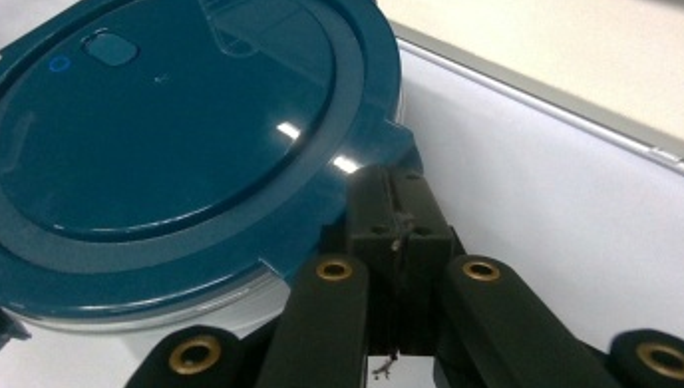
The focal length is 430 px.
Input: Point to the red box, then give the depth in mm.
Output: This photo doesn't show any red box.
